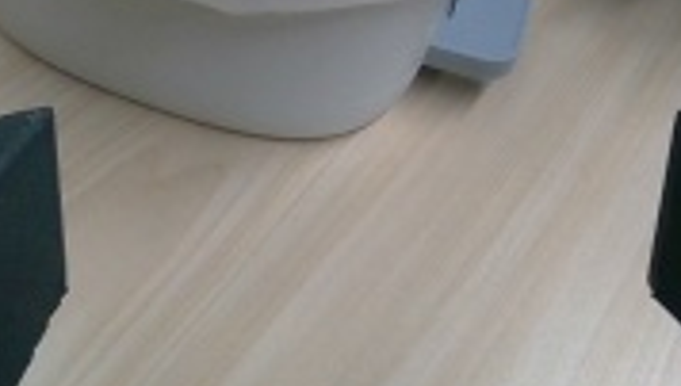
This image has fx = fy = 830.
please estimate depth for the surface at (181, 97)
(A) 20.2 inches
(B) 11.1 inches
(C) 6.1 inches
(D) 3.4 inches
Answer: B
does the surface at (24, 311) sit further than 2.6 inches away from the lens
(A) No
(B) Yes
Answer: B
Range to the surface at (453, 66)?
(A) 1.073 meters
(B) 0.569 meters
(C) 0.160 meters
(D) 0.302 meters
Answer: D
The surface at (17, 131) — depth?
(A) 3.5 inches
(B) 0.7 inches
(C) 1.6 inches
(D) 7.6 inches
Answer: A
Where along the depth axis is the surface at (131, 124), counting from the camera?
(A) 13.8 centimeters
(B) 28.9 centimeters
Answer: B
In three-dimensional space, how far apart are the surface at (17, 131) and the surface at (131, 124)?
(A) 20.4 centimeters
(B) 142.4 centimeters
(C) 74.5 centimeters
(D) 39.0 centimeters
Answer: A
